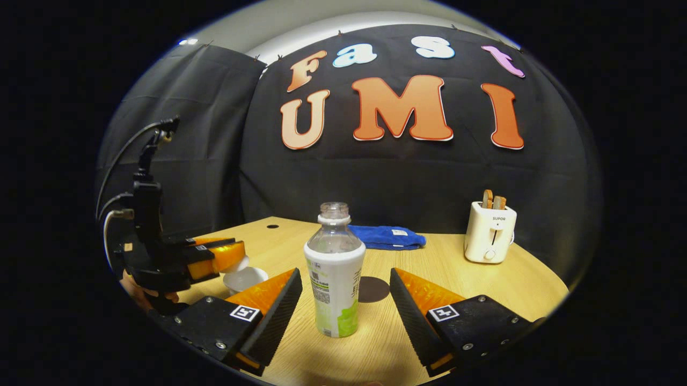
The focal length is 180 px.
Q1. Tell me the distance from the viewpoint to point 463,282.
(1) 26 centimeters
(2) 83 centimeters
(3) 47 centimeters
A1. 1

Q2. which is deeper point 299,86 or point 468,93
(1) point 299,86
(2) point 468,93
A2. 1

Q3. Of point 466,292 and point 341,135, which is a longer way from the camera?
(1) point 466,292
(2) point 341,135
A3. 2

